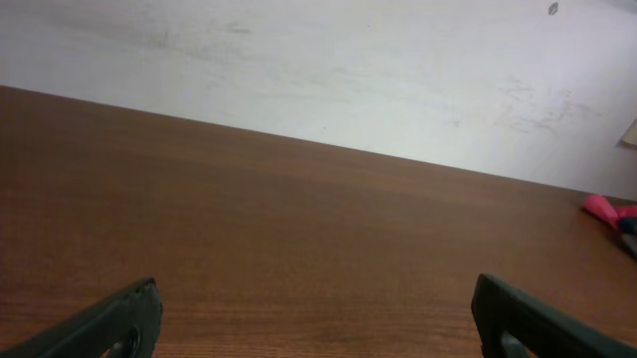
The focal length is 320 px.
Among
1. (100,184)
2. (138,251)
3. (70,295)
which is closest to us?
(70,295)

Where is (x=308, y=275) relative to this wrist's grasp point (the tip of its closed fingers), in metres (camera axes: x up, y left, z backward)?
(-0.067, 0.012, -0.243)

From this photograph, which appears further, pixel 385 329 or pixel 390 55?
pixel 390 55

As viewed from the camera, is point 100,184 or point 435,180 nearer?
point 100,184

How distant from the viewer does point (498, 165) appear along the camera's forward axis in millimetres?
748

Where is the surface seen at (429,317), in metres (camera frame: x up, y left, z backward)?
(-0.142, -0.112, -0.330)

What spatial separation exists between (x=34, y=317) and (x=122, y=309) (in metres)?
0.24

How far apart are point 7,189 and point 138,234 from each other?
147 mm

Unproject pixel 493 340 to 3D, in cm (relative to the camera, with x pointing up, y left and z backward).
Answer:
(-4.3, -4.6, -8.5)

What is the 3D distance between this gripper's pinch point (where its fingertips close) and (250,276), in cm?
24.0

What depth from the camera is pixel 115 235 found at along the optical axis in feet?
1.04

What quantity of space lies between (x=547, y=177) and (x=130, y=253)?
887 millimetres

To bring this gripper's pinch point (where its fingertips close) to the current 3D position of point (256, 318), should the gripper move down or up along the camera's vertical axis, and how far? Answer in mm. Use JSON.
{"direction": "down", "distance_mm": 87}

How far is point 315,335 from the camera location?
0.28 meters

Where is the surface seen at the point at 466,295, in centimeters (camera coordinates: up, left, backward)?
(-13.5, -16.9, -37.4)

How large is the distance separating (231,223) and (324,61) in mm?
349

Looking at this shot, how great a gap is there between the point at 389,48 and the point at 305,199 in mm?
327

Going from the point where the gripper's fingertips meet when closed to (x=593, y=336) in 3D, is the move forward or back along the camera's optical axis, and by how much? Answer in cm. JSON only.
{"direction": "back", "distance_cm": 3.5}

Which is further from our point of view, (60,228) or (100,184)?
(100,184)

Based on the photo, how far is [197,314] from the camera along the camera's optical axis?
0.27 metres

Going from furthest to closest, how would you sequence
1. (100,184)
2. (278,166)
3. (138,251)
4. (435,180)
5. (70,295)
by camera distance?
(435,180)
(278,166)
(100,184)
(138,251)
(70,295)

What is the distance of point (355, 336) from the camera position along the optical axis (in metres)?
0.29

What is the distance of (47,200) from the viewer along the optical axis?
334mm

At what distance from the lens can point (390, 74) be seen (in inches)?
23.84

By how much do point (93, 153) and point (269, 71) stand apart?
0.991ft

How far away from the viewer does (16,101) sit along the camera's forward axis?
485mm

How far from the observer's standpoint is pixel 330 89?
23.78 inches
